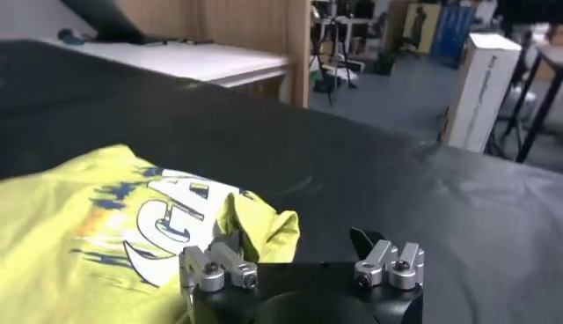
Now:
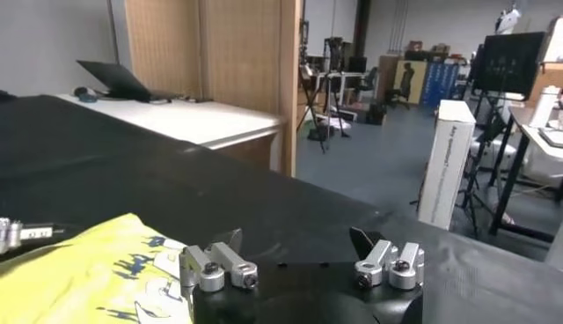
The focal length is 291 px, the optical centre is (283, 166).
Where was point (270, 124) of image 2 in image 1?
[278, 63]
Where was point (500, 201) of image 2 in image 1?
[521, 148]
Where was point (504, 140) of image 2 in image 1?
[527, 85]
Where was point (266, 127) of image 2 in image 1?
[274, 66]
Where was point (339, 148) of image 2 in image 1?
[348, 100]
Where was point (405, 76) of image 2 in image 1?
[417, 21]
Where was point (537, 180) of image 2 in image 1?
[557, 128]
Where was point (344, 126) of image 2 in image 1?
[351, 76]
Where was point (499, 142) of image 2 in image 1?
[518, 88]
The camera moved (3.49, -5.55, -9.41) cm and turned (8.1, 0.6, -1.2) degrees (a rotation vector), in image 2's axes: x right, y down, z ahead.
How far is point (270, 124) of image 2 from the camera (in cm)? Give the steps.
Same point in image 1: (278, 63)
Lens distortion: small
With the camera's turn undone = (278, 63) rotated by (-8.1, -0.6, 1.2) degrees = (277, 107)
Parallax in y = 107 - 124 = -17 px
Pixels from centre = 107 - 166 = -59 px
Depth = (focal length × move down - pixels from centre × move ahead) / parallax = (291 × (-5.55) - (-59) × (-9.41)) / (-17) = (-1615.05 - 555.19) / (-17) = -2170.24 / (-17) = 127.7 cm
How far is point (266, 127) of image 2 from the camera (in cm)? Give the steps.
Same point in image 1: (274, 66)
Lens distortion: small
With the camera's turn undone = (274, 66) rotated by (-8.1, -0.6, 1.2) degrees = (273, 110)
Parallax in y = 110 - 127 = -17 px
Pixels from centre = 110 - 166 = -56 px
Depth = (focal length × move down - pixels from centre × move ahead) / parallax = (291 × (-5.55) - (-56) × (-9.41)) / (-17) = (-1615.05 - 526.96) / (-17) = -2142.01 / (-17) = 126.0 cm
